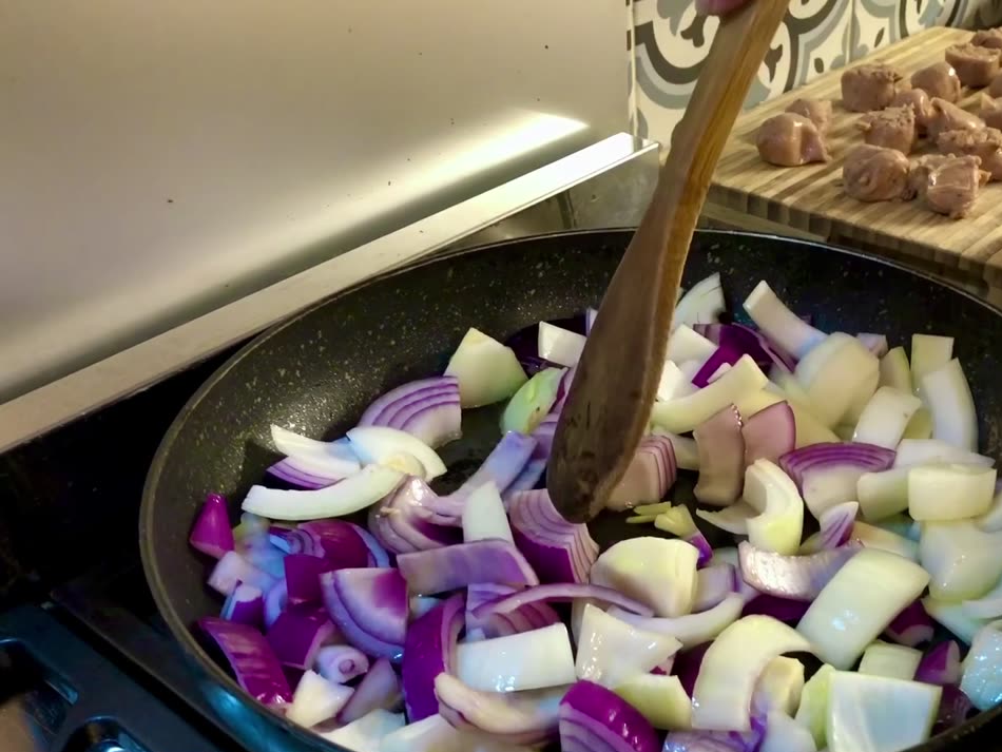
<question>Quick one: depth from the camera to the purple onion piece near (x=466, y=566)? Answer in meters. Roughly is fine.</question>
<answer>~0.45 meters</answer>
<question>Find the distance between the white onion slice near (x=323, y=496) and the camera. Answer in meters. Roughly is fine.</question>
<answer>~0.47 meters</answer>
